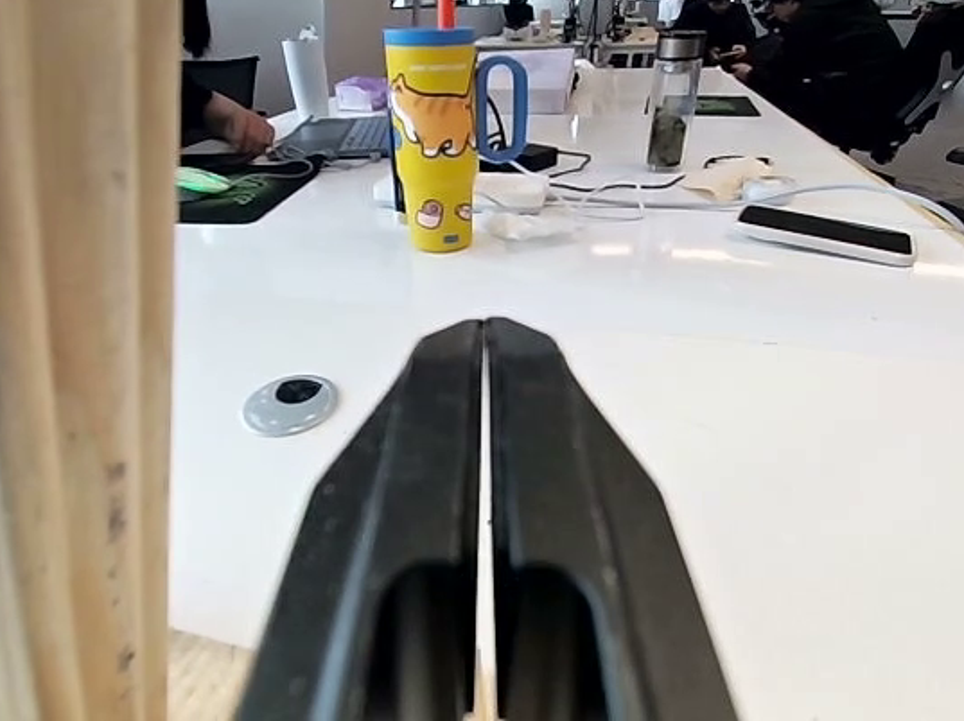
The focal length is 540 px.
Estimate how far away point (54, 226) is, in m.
0.08
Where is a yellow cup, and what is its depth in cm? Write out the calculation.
Pixel: (438, 83)
Opposite edges: (452, 29), (471, 240)
Apparent size = sqrt((471 - 452)^2 + (240 - 29)^2) = 212 px
True size ≈ 17.8 cm
Depth = focal length * true size / apparent size = 540 * 17.8 / 212 = 45.3 cm
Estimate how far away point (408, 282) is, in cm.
45.9
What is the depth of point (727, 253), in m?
0.48
